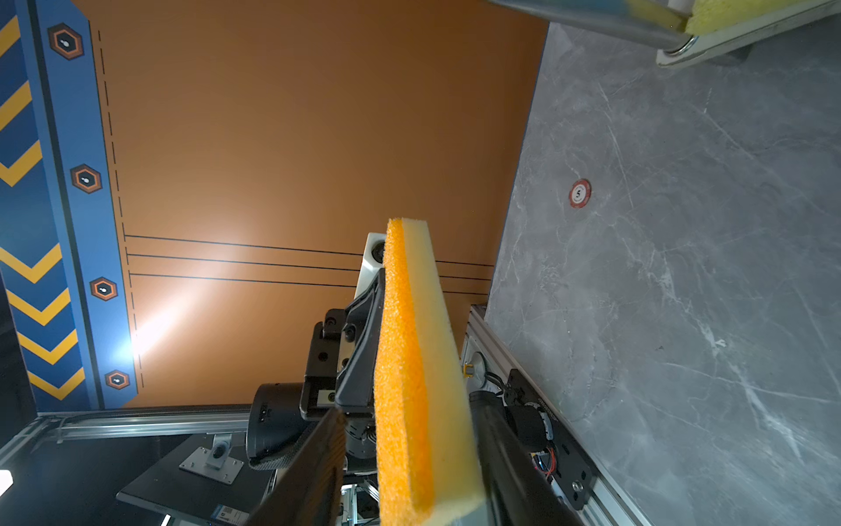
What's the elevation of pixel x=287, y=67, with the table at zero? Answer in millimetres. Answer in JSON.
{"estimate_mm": 456}
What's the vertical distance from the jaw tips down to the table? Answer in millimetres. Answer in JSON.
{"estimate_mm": 317}
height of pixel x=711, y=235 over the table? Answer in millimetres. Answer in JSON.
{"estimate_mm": 0}
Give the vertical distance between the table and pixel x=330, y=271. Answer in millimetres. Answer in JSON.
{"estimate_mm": 356}
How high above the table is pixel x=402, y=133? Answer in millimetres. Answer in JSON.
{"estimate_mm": 234}
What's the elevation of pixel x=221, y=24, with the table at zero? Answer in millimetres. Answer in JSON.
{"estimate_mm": 561}
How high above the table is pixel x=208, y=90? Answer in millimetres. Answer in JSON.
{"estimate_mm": 584}
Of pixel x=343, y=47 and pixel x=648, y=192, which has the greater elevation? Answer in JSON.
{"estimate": "pixel x=343, y=47"}
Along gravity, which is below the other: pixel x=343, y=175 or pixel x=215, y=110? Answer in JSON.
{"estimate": "pixel x=343, y=175"}
